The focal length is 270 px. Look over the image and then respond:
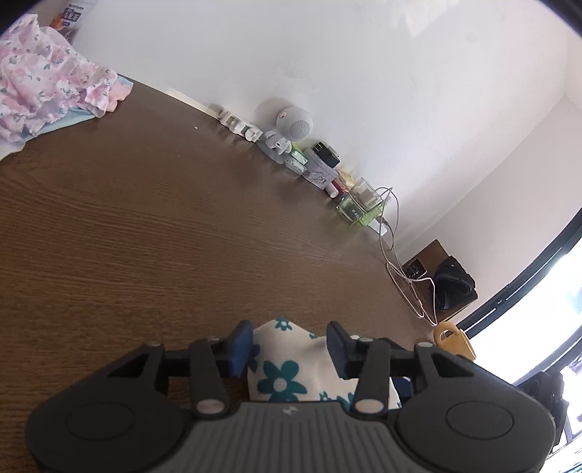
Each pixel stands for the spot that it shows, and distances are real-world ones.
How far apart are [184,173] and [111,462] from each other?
29.0 cm

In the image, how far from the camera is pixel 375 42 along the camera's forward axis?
1.526ft

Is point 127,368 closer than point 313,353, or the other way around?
point 127,368

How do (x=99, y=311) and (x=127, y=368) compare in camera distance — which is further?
(x=99, y=311)

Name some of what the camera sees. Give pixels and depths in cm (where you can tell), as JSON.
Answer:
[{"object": "pink floral cloth", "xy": [47, 87]}, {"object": "glass container", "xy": [360, 204]}, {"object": "round white speaker", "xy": [295, 124], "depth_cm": 53.8}]

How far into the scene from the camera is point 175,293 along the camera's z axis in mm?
170

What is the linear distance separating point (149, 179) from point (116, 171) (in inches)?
1.41

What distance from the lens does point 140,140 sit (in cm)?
24.9

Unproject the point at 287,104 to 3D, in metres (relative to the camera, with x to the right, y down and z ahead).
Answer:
(-0.008, -0.371, 0.554)

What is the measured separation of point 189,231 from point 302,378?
6.09 inches

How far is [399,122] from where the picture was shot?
730 millimetres

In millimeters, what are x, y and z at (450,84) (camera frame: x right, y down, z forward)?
(538, -603, 643)

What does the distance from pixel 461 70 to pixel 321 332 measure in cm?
96.2

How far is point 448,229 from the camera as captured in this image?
1455mm

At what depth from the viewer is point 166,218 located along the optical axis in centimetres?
20.8

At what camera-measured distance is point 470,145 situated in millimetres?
977

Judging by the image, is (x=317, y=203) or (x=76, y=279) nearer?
(x=76, y=279)

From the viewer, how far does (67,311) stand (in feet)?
0.340
